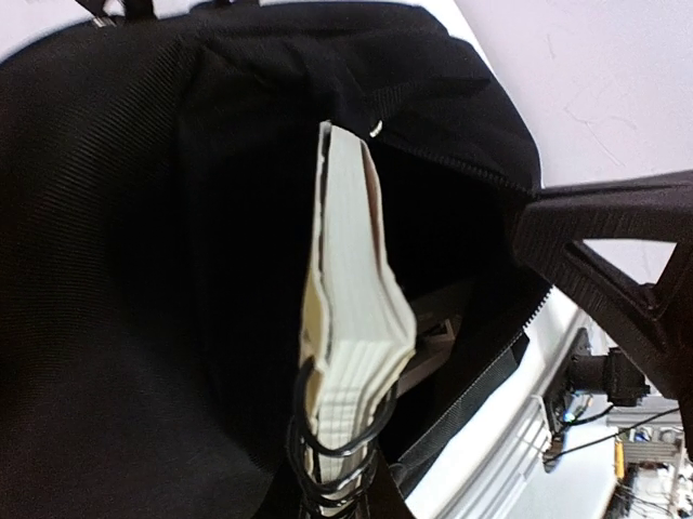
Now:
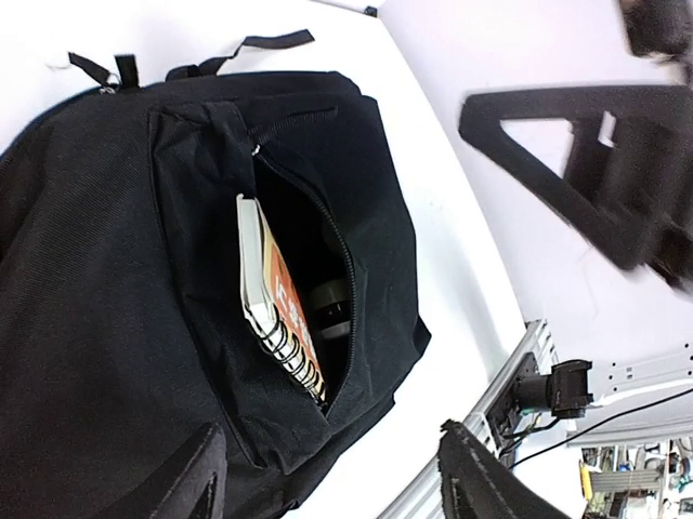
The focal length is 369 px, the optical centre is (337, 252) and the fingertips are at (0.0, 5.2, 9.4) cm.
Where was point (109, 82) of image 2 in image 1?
[108, 11]
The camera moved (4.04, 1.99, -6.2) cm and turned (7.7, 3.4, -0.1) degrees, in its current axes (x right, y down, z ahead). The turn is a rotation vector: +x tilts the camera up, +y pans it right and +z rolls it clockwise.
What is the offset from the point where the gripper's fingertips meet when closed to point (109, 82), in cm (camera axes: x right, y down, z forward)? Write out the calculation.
Match in image 1: (108, 11)
Lens distortion: too large to triangulate
Depth ~ 16.2 cm
Right of the camera ~ -12.5 cm
Down from the camera ~ -9.4 cm
Offset = (right, down, depth) - fingertips = (-12.5, -9.4, 16.2) - (0.0, 5.2, 9.4) = (-12.5, -14.6, 6.8) cm
Between the fingers? no
